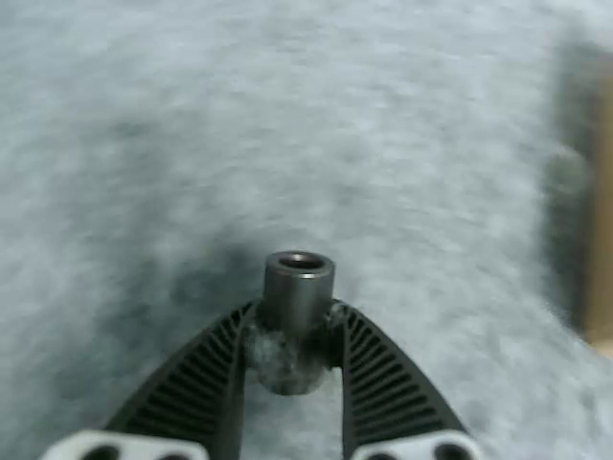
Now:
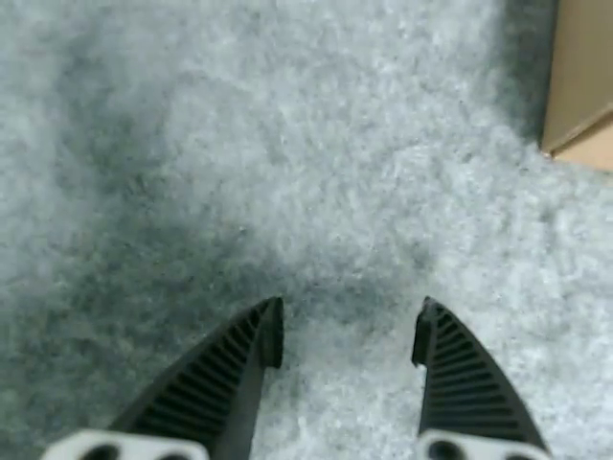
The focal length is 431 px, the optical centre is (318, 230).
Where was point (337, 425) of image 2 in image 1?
out of view
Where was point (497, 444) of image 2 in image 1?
on the gripper
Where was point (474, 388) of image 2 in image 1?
on the gripper
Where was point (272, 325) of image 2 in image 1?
on the gripper
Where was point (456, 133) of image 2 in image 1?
[505, 317]
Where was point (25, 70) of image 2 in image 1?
[166, 208]
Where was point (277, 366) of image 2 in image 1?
on the gripper
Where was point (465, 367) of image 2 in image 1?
on the gripper
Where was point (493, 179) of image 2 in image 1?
[537, 363]
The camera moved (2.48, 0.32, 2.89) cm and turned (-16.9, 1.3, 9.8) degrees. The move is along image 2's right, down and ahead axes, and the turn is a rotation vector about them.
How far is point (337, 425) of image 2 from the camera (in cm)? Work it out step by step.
Match in image 1: out of view, so can't triangulate
Estimated depth: about 13.2 cm
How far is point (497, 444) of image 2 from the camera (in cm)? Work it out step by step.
Match in image 1: it moves with the camera, so can't triangulate
Estimated depth: about 7.2 cm
